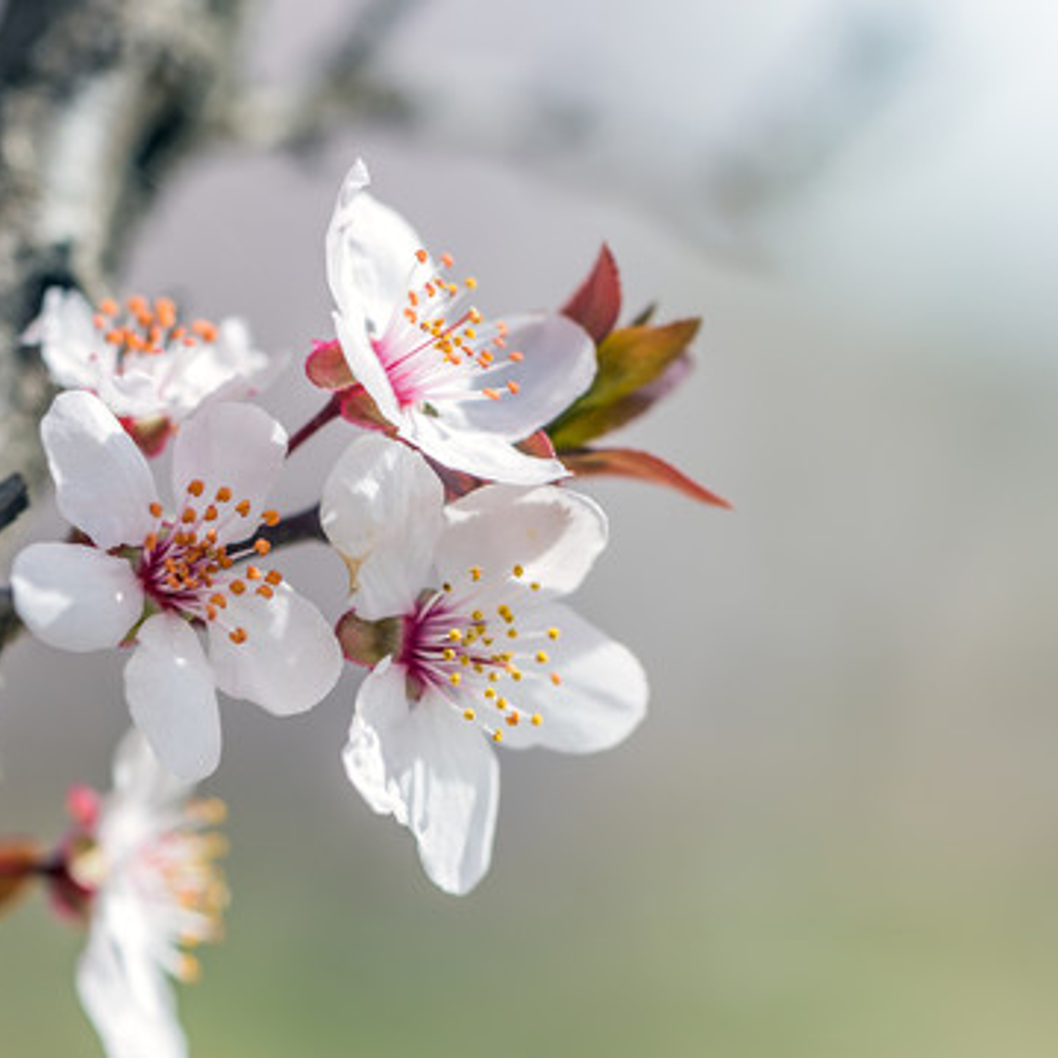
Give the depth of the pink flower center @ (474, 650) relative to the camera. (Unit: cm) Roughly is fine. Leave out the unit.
12

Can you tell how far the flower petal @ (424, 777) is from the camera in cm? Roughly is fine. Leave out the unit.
11

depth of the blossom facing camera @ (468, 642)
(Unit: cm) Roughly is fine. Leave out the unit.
12

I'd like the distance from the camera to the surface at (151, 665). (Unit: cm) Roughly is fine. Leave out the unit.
11

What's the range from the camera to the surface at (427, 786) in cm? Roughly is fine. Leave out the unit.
11

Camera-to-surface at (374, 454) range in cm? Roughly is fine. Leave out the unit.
11

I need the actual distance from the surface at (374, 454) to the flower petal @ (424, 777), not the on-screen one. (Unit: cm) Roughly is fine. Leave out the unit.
2

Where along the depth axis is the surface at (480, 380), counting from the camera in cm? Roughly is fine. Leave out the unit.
12

